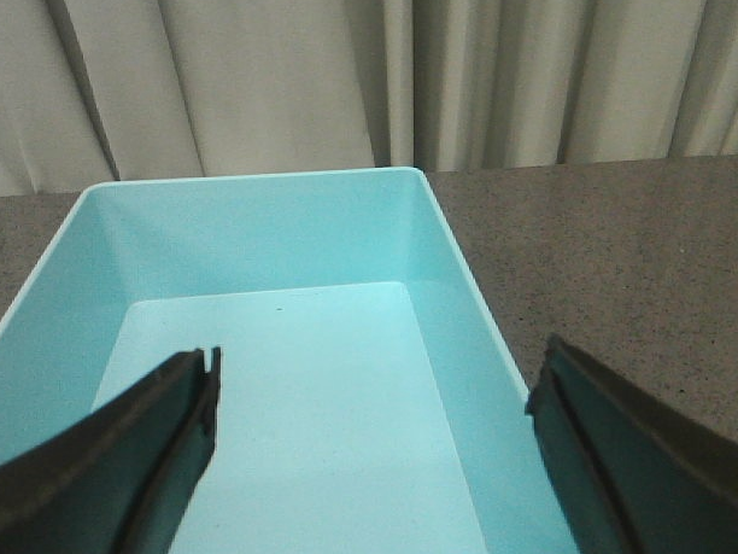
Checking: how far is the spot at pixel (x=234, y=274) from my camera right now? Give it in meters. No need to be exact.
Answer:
0.47 meters
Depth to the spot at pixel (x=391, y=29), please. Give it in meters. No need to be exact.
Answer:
0.59 meters
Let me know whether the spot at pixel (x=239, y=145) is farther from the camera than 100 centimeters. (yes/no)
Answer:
no
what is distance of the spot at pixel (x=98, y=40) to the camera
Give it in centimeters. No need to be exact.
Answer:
53 centimeters
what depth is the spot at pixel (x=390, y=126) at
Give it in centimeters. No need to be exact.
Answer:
66 centimeters
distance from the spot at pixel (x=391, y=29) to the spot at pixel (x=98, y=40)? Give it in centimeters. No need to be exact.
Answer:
28 centimeters
